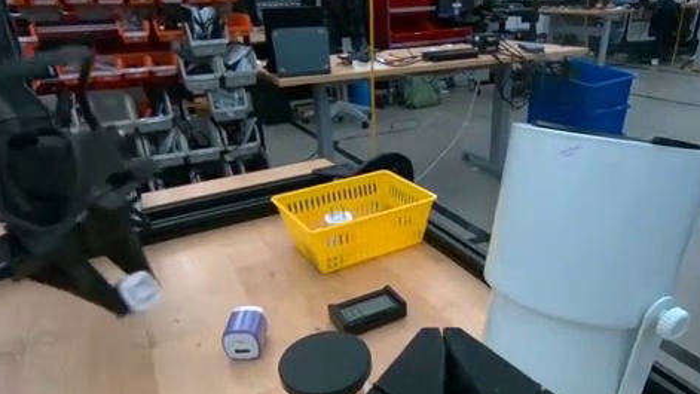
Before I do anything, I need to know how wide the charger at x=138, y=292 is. 3.1 cm.
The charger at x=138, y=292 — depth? 39.2 cm.
